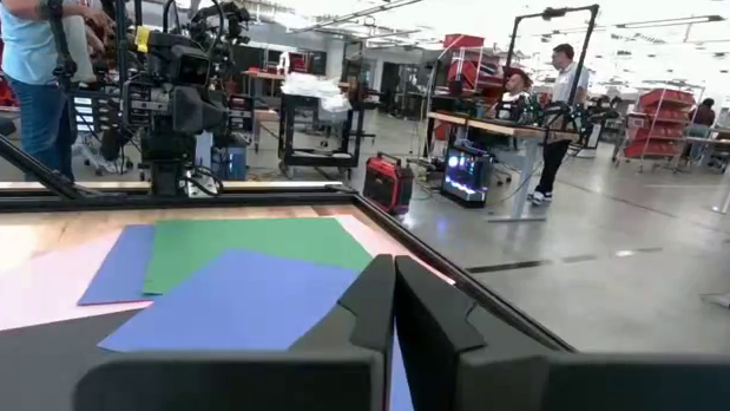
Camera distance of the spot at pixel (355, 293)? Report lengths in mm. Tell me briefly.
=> The range from the camera to the spot at pixel (355, 293) is 77 millimetres.
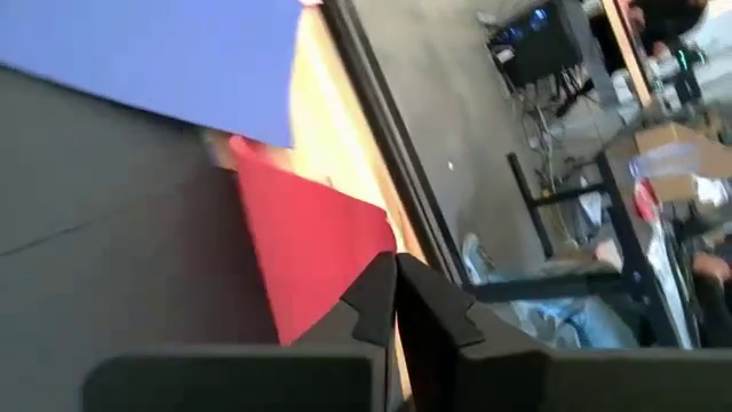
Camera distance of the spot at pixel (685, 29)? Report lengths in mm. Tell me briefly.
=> The range from the camera to the spot at pixel (685, 29) is 2488 millimetres.
